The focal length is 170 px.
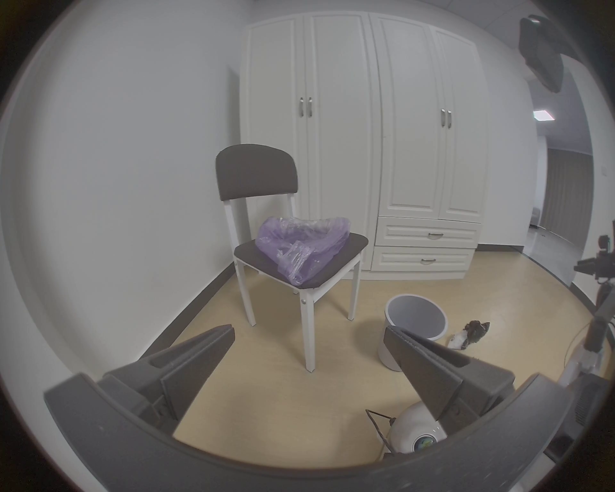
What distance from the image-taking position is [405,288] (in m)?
0.973

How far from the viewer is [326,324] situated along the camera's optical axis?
76.5cm

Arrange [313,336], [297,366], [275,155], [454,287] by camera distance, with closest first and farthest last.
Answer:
1. [313,336]
2. [297,366]
3. [275,155]
4. [454,287]

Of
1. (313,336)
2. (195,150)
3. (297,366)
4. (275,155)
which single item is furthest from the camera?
(195,150)

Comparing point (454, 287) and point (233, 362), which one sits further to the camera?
point (454, 287)

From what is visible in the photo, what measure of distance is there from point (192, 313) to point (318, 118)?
1260mm

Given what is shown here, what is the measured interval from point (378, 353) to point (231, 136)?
160.2cm

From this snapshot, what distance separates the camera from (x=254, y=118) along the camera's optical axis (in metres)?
0.776

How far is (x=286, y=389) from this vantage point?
476 mm

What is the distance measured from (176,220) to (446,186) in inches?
58.49

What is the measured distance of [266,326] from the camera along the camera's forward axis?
761 millimetres

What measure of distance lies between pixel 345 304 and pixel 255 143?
3.437ft

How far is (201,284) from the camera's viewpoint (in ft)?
2.873

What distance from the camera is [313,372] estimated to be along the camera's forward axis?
54.0 centimetres

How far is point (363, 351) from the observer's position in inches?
23.77

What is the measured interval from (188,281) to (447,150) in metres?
1.630

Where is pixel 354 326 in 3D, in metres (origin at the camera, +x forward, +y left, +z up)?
(0.738, -0.227, -0.386)

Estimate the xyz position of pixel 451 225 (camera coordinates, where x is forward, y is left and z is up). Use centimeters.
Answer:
(83.7, -91.2, 13.8)

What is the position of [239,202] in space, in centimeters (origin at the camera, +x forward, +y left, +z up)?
(116.3, 50.7, 33.2)

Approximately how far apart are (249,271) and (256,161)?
2.933ft

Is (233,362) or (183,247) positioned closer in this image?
(233,362)

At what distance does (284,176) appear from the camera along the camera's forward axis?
69.7cm

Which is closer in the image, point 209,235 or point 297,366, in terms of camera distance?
point 297,366
